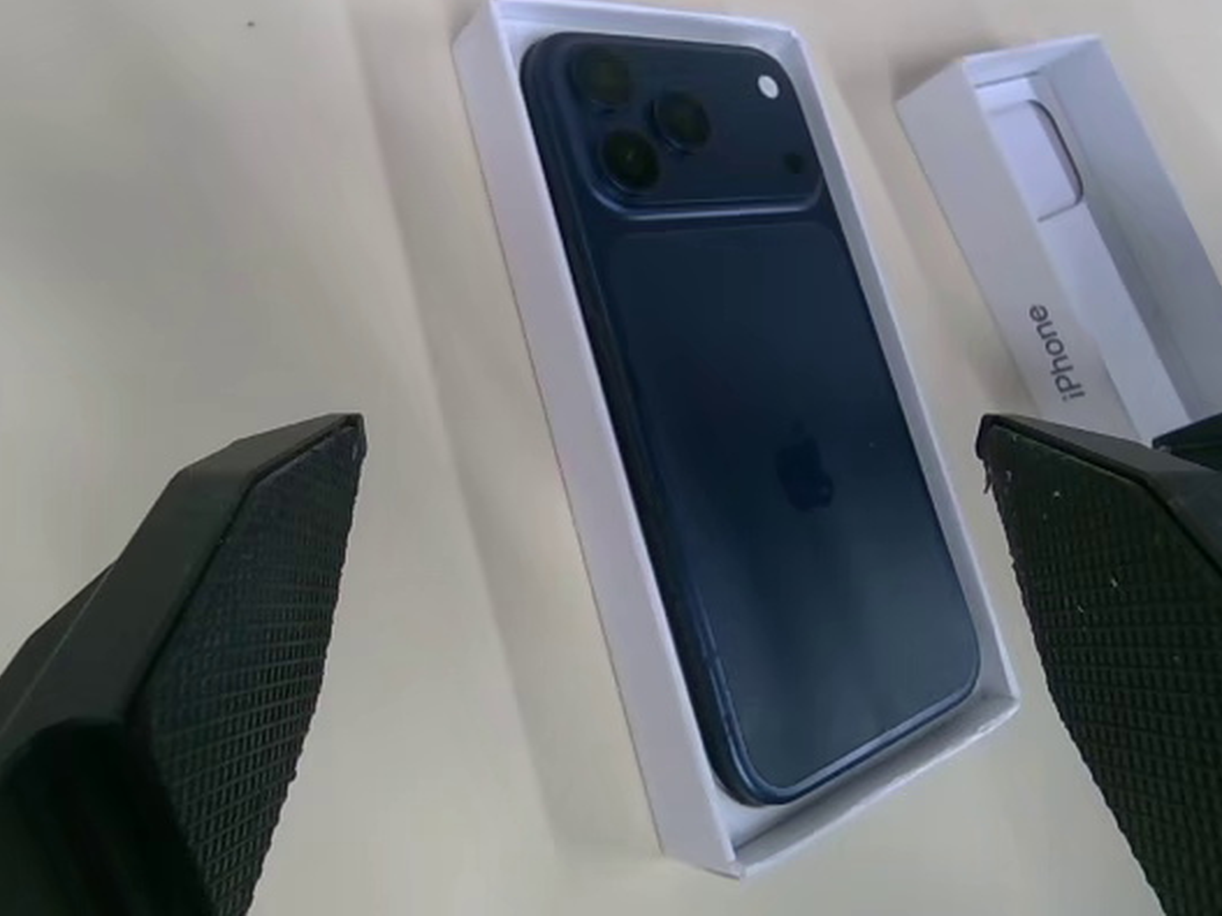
**Question:** how long is the white box
Report lengths in m.
**Answer:** 0.17

**Question:** Between the white box and the lid, what's the distance (m)?
**Answer:** 0.22

**Question:** For this image, determine the depth of the white box. Report lengths in m.
**Answer:** 0.18

